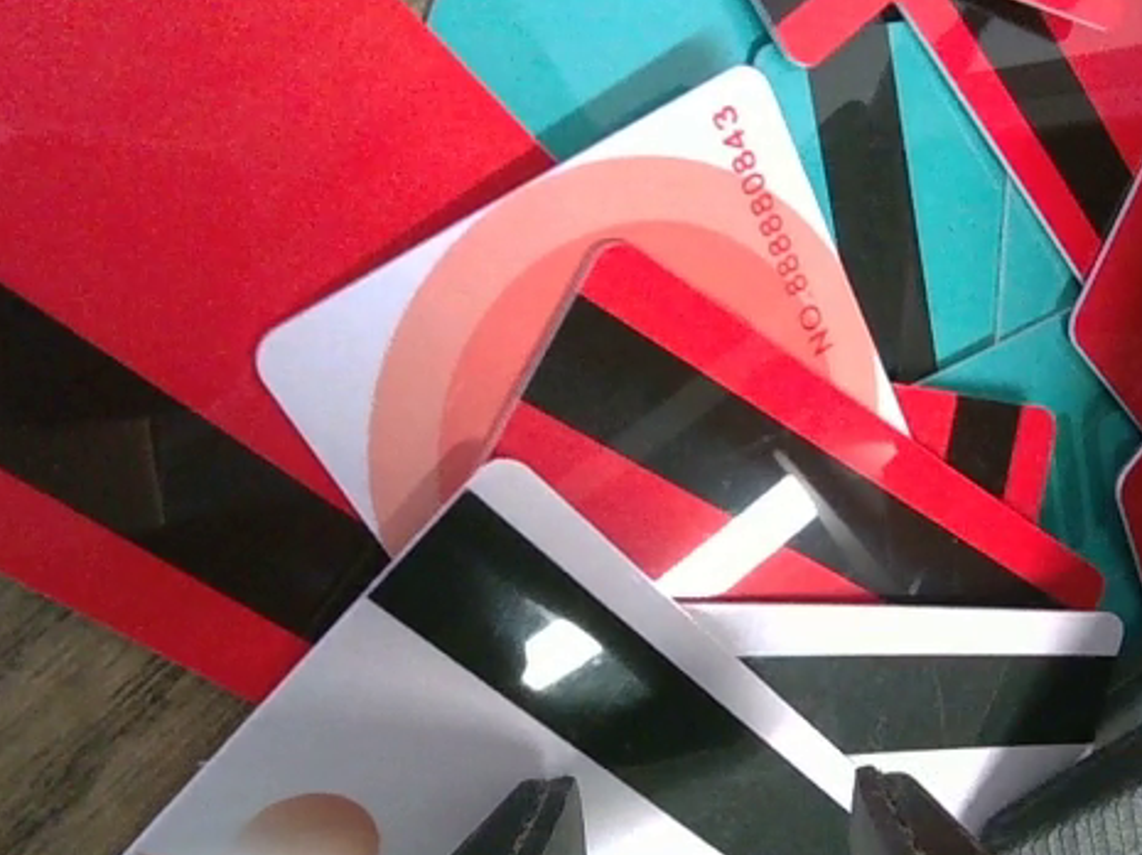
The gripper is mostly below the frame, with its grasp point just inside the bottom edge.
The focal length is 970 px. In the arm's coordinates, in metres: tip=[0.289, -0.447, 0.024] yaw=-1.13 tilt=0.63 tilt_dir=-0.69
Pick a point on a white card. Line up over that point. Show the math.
White card: at (399, 374)
Where the gripper would land: (674, 798)
Offset right in the picture ≈ -0.026 m
Offset up in the picture ≈ 0.046 m
Picture right, in the arm's axes = (cos(yaw), sin(yaw)) = (cos(-1.13), sin(-1.13)) = (0.427, -0.904)
Picture up, in the arm's axes = (-sin(yaw), cos(yaw)) = (0.904, 0.427)
Move = offset right * picture right + offset up * picture up = -0.026 * (0.427, -0.904) + 0.046 * (0.904, 0.427) = (0.030, 0.043) m
New position = tip + move = (0.289, -0.447) + (0.030, 0.043) = (0.319, -0.404) m
Length of the move = sqrt(0.030^2 + 0.043^2) = 0.052 m
Lined up already (within 0.02 m)? 0.052 >= 0.02, so no
